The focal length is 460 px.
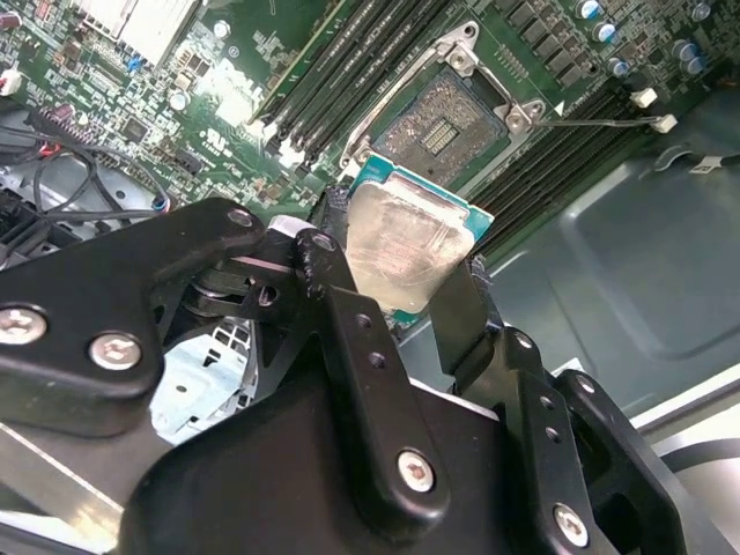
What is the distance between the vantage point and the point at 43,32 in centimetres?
23.1

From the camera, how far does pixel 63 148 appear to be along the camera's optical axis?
0.855 feet

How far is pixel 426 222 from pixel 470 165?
5.52 inches

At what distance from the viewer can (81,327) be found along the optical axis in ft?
0.200

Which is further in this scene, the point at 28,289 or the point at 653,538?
the point at 653,538

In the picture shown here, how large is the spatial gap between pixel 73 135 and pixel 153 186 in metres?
0.049

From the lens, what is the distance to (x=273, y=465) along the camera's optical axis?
0.061 m

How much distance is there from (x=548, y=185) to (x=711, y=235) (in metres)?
0.090

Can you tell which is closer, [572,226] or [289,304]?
[289,304]

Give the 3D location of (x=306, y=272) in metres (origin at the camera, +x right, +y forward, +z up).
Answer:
(-0.013, 0.101, 0.001)

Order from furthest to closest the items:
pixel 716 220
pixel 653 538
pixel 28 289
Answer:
pixel 716 220 > pixel 653 538 > pixel 28 289

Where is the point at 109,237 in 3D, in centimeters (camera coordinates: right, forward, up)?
(-4.5, 7.9, 0.7)

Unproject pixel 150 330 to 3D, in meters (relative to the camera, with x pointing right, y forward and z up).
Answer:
(-0.032, 0.067, -0.008)

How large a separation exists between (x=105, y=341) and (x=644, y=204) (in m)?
0.264

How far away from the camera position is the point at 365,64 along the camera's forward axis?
0.236 meters

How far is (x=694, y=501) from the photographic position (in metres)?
0.089

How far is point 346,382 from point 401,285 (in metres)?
0.086

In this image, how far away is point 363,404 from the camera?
0.225 feet

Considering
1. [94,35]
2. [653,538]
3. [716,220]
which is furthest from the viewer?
[94,35]

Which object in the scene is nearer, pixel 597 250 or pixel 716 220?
pixel 716 220

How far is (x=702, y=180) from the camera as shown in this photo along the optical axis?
0.223 m

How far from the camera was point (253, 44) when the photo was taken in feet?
0.764
